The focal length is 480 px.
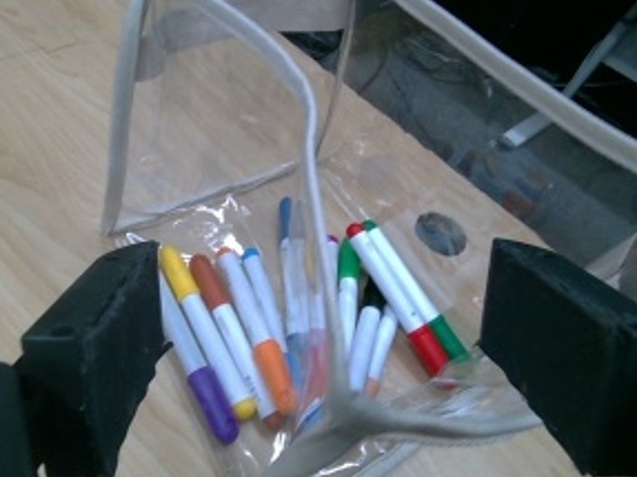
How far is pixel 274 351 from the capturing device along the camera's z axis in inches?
12.19

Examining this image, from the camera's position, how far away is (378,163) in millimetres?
484

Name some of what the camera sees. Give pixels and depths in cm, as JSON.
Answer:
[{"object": "markers", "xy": [256, 327], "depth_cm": 32.1}, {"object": "pouch", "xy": [200, 136], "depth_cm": 44.1}]

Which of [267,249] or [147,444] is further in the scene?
[267,249]

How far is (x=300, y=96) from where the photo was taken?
0.19m

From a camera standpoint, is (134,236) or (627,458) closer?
(627,458)

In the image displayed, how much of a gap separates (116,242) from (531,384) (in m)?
0.33

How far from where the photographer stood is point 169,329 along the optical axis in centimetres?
31.2

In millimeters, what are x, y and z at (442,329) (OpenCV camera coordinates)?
(89, 66, 358)

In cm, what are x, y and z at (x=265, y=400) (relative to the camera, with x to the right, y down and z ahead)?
(-3.4, 10.1, 29.9)

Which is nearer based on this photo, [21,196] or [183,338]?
[183,338]

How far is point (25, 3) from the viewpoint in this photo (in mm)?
494

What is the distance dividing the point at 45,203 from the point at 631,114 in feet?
7.18

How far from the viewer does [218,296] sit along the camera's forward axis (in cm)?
33.2

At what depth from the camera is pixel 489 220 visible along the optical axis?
476 mm

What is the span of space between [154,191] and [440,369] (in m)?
0.26

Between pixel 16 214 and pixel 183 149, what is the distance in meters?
0.15

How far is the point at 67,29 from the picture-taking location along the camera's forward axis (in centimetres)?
48.5
